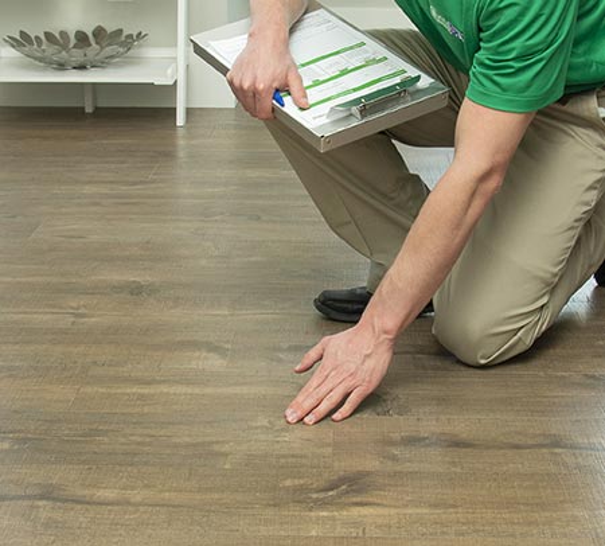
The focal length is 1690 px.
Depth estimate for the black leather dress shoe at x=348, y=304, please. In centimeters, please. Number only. 266
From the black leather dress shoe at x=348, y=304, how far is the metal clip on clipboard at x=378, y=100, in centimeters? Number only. 42
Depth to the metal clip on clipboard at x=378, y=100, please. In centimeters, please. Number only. 236
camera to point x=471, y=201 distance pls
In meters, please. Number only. 2.23
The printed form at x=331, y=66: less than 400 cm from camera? yes
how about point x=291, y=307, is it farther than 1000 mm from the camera yes
